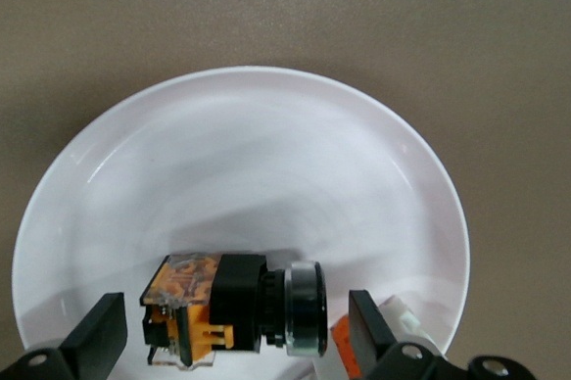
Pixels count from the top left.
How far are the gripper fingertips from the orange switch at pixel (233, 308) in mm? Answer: 25 mm
